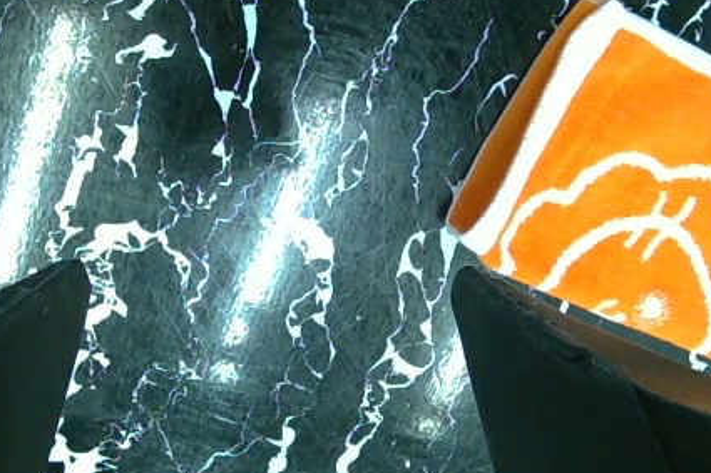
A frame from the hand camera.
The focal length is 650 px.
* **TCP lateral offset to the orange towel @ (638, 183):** right: 159 millimetres
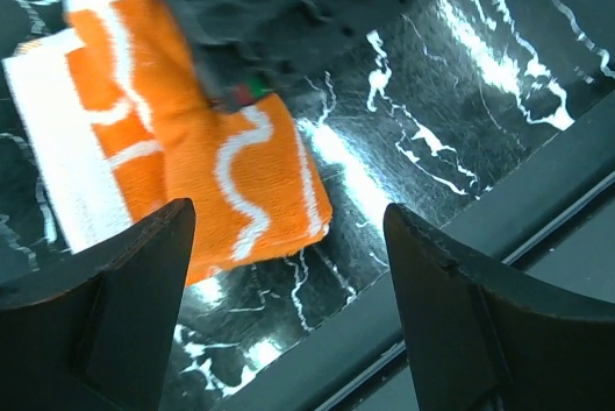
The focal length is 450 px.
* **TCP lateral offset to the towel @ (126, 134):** left: 74 millimetres
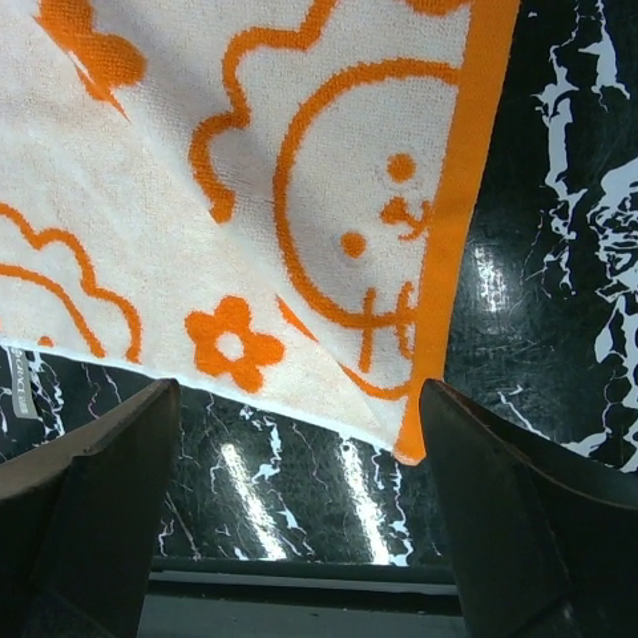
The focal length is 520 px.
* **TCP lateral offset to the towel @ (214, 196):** left: 34 millimetres
